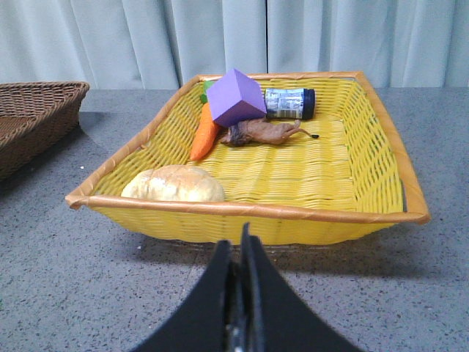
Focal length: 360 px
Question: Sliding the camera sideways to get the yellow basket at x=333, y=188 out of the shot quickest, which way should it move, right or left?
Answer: Left.

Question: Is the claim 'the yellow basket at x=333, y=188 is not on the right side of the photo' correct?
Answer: No.

